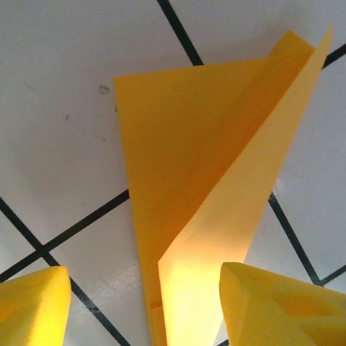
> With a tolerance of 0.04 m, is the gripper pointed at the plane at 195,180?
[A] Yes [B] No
[A]
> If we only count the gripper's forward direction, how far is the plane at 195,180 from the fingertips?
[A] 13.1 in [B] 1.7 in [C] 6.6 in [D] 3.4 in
[B]
